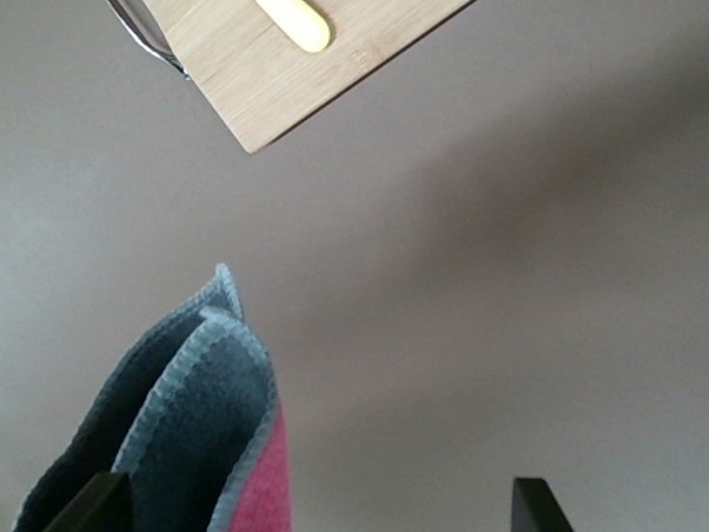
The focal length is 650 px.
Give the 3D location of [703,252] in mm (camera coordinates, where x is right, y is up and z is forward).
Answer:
(206, 8, 374)

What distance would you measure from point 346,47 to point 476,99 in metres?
0.08

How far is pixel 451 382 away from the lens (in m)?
0.48

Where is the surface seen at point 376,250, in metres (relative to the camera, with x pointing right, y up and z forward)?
(0.015, 0.010, 0.444)

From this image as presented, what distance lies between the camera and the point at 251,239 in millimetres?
473

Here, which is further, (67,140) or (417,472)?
(417,472)

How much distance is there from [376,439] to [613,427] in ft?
0.60

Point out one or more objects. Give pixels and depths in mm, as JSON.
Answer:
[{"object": "cloth", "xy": [191, 521], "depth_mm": 185}]

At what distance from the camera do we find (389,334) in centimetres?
47.3

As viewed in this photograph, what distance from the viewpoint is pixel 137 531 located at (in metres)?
0.17

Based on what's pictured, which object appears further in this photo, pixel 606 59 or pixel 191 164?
pixel 191 164

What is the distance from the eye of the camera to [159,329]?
0.664 feet

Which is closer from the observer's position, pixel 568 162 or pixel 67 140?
pixel 568 162

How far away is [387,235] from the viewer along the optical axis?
1.429 ft

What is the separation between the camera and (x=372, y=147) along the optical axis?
16.10 inches

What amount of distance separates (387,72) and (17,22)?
10.55 inches

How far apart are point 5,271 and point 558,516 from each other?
0.56 meters

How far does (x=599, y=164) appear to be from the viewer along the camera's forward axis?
1.212 ft
